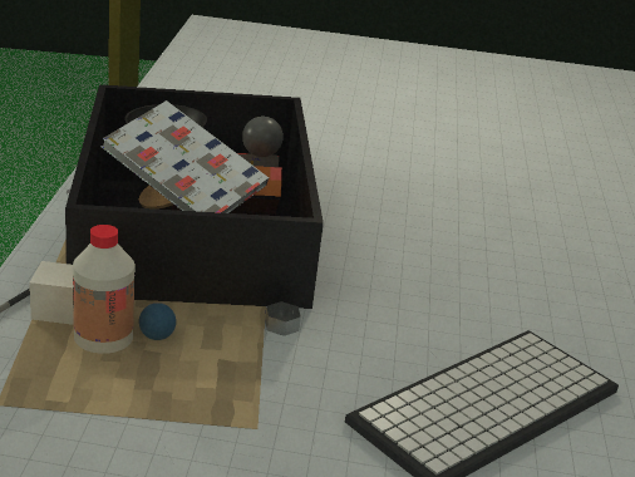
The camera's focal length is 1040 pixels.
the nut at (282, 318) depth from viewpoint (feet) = 4
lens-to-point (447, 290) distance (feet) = 4
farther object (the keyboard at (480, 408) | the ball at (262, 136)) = ball
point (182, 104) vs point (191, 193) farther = point (182, 104)
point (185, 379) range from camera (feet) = 4
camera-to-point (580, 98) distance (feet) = 7
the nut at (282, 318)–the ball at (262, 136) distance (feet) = 1
